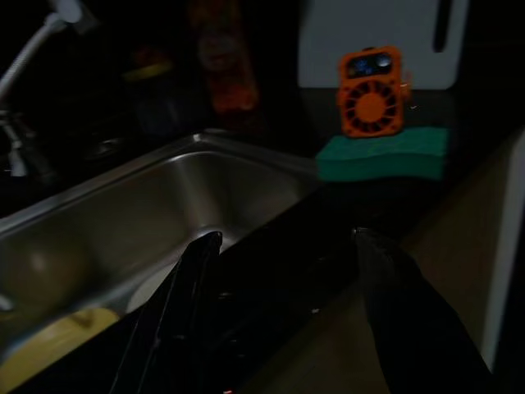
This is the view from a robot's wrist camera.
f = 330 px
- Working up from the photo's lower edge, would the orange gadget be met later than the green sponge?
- Yes
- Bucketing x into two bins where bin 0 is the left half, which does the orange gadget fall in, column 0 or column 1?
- Column 1
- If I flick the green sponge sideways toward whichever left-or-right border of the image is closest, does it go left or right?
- Right
